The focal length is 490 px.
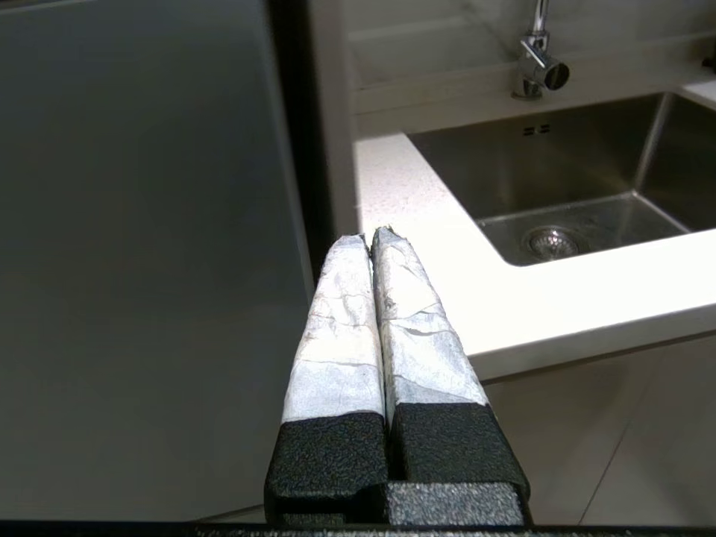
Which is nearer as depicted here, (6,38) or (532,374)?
(6,38)

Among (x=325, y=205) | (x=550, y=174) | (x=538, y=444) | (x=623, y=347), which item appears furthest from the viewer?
(x=550, y=174)

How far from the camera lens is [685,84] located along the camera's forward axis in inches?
34.77

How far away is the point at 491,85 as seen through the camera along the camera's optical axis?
2.929 ft

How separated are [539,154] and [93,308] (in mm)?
857

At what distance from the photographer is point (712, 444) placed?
0.69m

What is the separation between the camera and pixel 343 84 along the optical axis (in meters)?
0.28

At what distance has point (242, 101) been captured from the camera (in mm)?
188

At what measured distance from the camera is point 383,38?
0.82 meters

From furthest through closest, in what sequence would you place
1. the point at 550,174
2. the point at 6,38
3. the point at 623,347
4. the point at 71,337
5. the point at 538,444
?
1. the point at 550,174
2. the point at 538,444
3. the point at 623,347
4. the point at 71,337
5. the point at 6,38

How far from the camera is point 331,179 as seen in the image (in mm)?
312

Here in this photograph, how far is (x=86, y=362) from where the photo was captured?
23.7cm

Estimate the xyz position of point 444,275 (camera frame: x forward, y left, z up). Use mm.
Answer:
(518, -90, -8)

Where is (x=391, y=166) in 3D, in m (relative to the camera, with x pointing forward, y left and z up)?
(0.712, -0.048, 0.148)

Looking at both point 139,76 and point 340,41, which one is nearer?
point 139,76

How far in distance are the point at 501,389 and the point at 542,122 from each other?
1.844ft

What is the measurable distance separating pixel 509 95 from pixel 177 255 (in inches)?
32.47

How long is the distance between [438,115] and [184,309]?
0.72 m

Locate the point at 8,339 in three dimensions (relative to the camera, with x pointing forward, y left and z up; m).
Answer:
(0.219, 0.168, -0.034)

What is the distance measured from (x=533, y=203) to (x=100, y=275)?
0.90m

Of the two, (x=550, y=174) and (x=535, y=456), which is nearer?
(x=535, y=456)

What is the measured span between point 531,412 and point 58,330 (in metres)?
0.48

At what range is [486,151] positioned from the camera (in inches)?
34.59
